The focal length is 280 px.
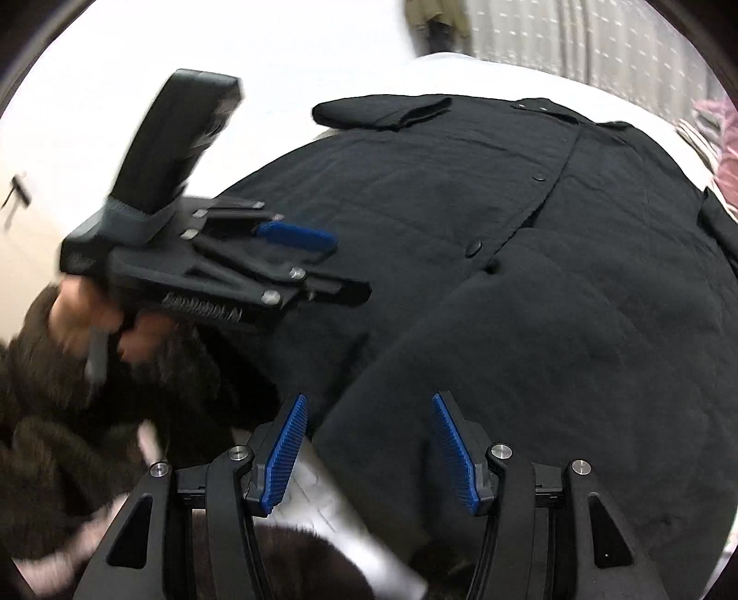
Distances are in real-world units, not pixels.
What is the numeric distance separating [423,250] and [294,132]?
1.449ft

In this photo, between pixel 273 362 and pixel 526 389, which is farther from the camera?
pixel 273 362

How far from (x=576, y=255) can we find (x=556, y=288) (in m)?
0.056

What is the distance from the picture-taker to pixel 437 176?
0.882 feet

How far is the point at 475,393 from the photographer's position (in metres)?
0.146

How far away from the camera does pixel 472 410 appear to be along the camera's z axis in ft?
0.468

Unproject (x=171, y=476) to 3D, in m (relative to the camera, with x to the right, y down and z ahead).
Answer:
(-0.060, 0.046, 0.062)

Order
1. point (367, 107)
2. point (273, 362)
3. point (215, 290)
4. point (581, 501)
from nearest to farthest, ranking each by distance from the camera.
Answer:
point (581, 501), point (215, 290), point (273, 362), point (367, 107)

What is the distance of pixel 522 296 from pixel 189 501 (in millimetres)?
193

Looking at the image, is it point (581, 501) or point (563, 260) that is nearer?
point (581, 501)

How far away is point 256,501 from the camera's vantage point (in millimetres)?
61

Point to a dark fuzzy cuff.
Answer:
[50, 415]

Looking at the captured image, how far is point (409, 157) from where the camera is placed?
292mm

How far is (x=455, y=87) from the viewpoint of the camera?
54.4 centimetres

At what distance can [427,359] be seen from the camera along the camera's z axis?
0.514 feet

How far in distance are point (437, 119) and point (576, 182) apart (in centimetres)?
23.0

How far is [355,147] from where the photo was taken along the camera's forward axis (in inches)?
12.57

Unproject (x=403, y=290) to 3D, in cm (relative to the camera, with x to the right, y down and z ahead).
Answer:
(2.3, -2.3, 19.7)
